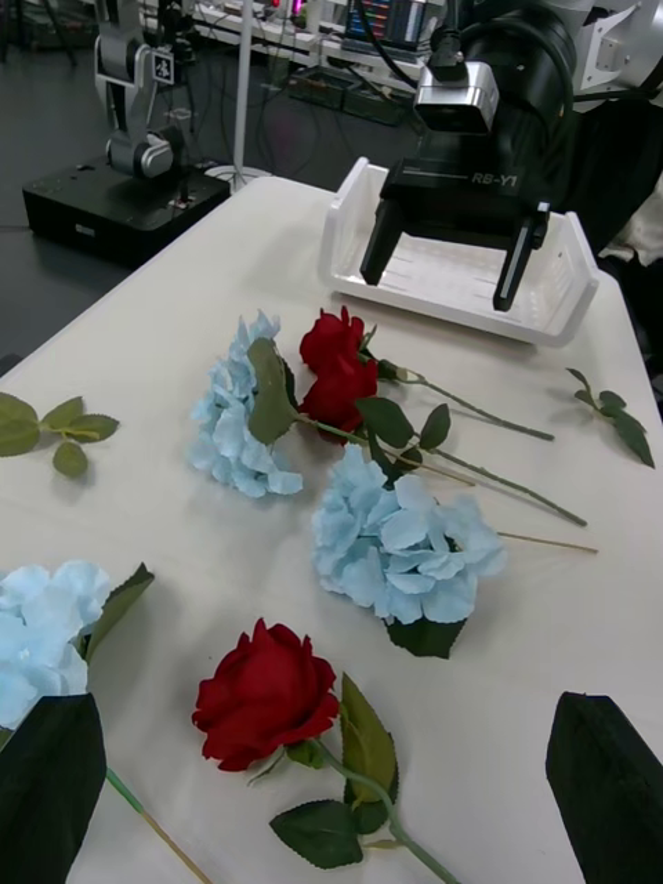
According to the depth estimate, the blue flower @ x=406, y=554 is 364 mm from the camera.
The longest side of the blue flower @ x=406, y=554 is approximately 129 mm.
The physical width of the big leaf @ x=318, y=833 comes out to 38 mm.
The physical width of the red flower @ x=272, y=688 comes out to 80 mm.
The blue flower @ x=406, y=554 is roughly 92 mm across.
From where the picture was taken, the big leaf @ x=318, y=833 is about 304 mm away.
